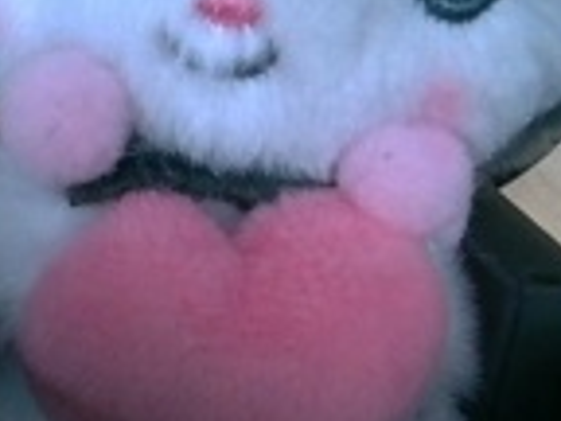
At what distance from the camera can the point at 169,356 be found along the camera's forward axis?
0.06 metres

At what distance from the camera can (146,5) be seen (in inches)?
2.34

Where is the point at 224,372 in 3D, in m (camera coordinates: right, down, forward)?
(-0.004, 0.011, 0.060)

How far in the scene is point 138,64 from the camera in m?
0.06

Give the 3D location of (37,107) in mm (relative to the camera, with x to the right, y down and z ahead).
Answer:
(-18, -8, 61)

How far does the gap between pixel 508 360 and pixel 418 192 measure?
0.02 m

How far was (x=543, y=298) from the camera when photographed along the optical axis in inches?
3.03

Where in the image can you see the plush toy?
(220, 181)

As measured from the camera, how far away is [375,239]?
2.50 inches

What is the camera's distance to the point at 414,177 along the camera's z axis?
0.207ft

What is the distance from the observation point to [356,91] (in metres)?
0.06

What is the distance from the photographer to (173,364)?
6.1 centimetres
